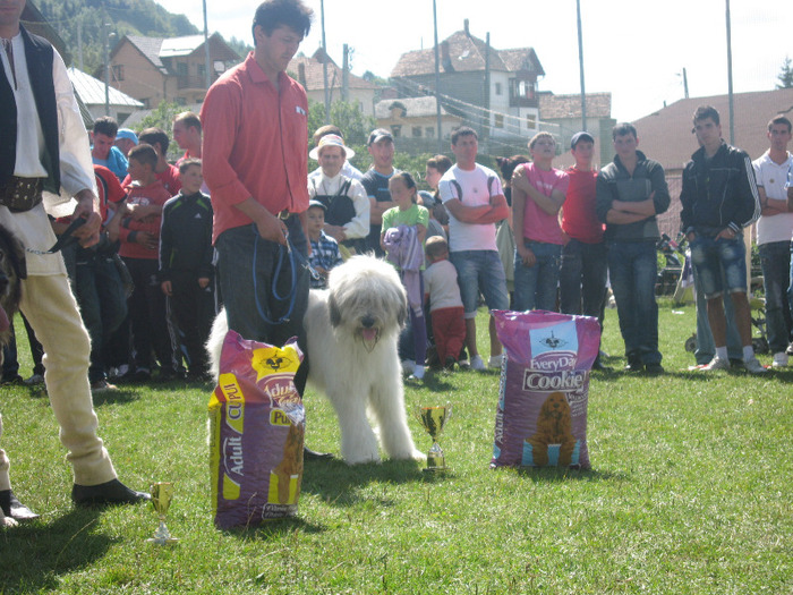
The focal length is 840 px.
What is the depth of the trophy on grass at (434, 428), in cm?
452.7
